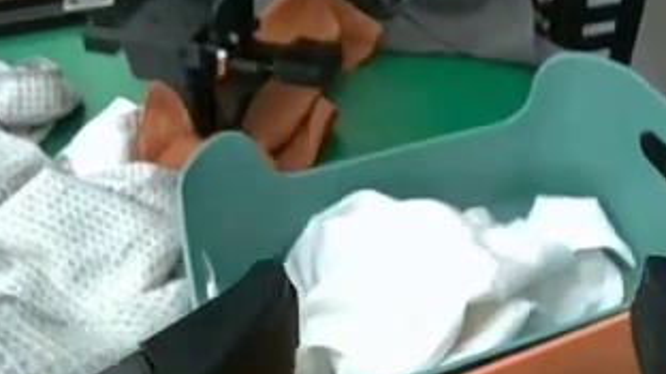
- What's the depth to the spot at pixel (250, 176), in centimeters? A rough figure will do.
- 42 centimeters.
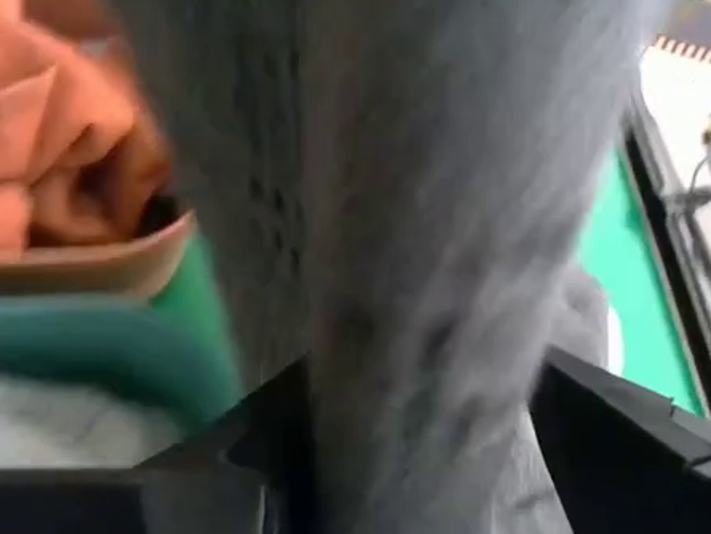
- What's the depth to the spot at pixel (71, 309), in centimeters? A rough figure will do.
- 19 centimeters.
